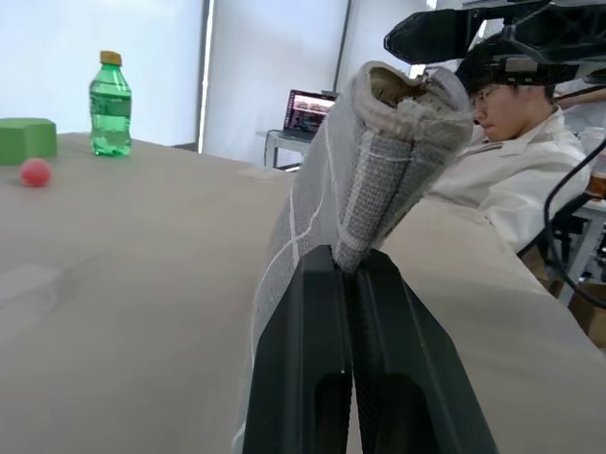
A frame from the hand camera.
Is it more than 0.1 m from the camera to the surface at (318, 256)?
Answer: No.
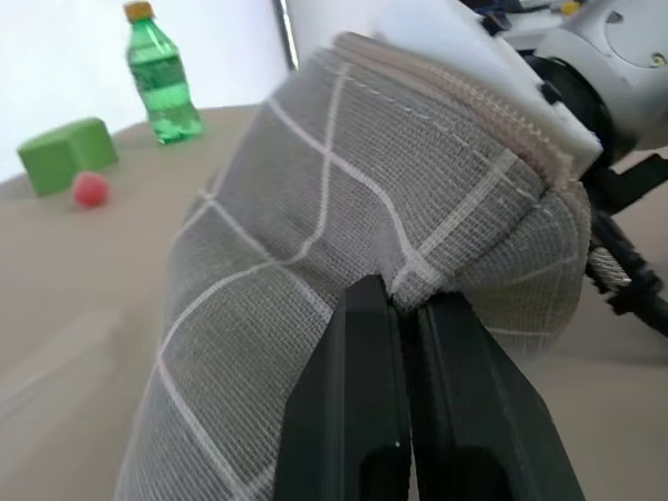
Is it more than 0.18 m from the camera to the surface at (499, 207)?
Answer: No.
